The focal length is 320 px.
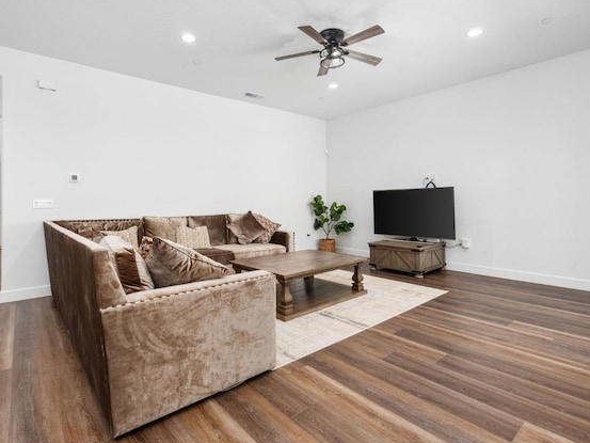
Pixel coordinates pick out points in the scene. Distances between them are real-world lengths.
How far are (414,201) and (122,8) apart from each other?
174 inches

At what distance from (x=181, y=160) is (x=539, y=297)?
4854 millimetres

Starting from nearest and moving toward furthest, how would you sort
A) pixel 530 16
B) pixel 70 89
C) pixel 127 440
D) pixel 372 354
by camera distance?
pixel 127 440
pixel 372 354
pixel 530 16
pixel 70 89

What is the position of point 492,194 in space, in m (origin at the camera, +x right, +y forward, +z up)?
(2.76, 4.58, 0.37)

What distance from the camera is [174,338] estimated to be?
4.97ft

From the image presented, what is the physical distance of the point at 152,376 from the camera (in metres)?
1.46

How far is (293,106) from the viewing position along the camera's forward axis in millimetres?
5739

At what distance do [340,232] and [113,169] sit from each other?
4157mm

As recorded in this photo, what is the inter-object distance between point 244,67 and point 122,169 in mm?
2098

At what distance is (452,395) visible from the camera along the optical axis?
1.79 metres

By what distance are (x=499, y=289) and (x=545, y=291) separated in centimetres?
47

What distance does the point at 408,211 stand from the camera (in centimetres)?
515

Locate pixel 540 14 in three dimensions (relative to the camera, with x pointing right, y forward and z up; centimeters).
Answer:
(227, 305, 192)

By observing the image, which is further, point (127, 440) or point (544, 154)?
point (544, 154)

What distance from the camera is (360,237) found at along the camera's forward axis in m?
6.25

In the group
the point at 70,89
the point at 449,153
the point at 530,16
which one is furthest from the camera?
the point at 449,153

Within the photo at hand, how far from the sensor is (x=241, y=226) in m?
4.83

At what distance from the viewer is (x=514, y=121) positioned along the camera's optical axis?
434 cm

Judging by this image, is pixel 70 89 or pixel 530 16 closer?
pixel 530 16

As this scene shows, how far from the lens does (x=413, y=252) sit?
4553 mm

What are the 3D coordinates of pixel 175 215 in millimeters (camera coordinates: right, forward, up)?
(-1792, 4660, 94)

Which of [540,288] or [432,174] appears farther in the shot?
[432,174]

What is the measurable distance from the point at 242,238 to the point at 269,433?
341 cm
